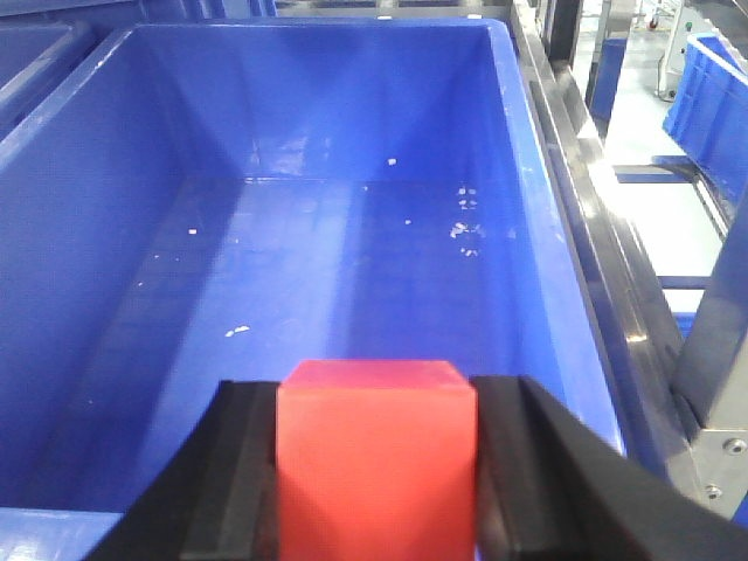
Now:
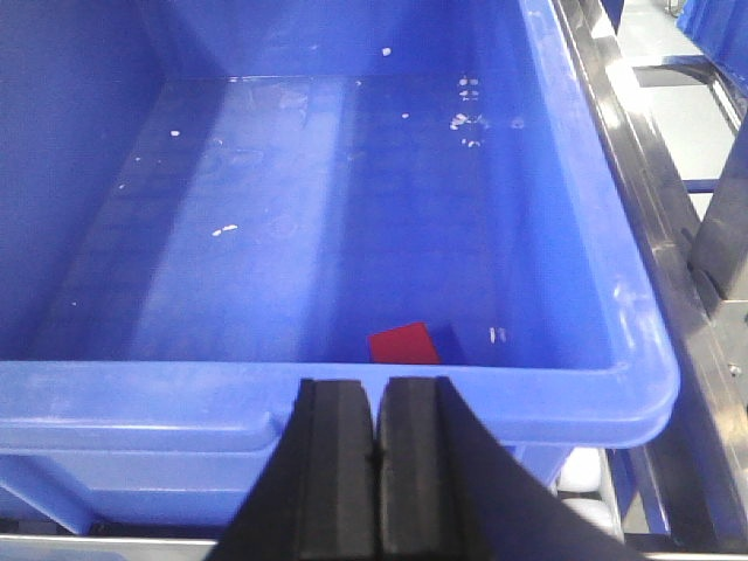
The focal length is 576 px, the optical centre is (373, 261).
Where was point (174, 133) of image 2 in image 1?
[192, 231]
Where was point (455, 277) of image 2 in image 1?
hidden
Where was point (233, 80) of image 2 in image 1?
[248, 180]
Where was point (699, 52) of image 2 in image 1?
[684, 153]
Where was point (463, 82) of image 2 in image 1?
[462, 191]
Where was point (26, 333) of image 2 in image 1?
[44, 433]
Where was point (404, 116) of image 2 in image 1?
[407, 222]
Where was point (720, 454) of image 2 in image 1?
out of view
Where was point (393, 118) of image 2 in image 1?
[396, 224]
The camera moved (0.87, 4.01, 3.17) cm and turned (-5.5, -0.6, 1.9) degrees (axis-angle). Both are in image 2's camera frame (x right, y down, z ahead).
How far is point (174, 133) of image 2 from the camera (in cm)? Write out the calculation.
Match in image 1: (192, 231)
Lens distortion: small
With the camera's turn undone = (192, 231) rotated by (5.5, 0.6, -1.9) degrees = (195, 181)
Parallax in y = 181 - 133 = 48 px
Pixels from centre = 181 - 261 = -80 px
Depth = (focal length · move down - pixels from centre · move ahead) / parallax = (576 · 4.01 - (-80) · 3.17) / 48 = (2309.76 - (-253.6)) / 48 = 2563.36 / 48 = 53.4 cm
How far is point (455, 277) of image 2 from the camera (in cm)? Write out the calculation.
Match in image 1: hidden, so can't triangulate
Depth by eye ≈ 40.7 cm
